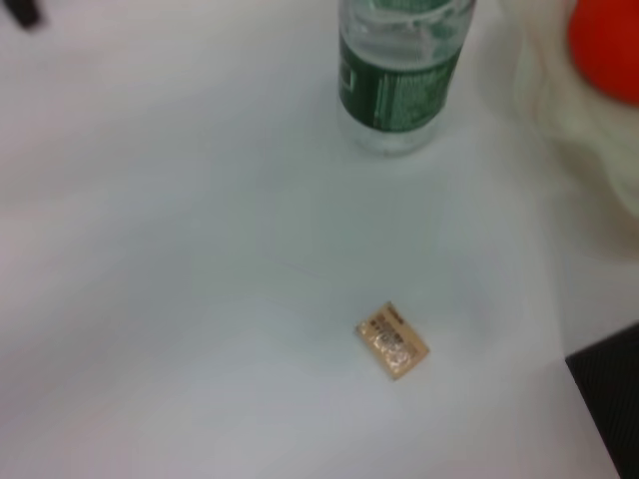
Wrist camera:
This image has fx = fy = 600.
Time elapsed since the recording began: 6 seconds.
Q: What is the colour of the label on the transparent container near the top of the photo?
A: Green
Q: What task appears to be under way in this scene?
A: Unclear from this photo
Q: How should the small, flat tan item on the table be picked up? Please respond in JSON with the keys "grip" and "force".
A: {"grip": "pinch it by two opposite edges", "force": "gentle"}
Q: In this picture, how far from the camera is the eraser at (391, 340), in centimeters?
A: Estimated at 29.3 cm.
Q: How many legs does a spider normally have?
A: Eight legs
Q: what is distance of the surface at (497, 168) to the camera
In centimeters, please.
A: Approximately 34.1 cm.
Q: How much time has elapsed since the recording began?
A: 6 seconds
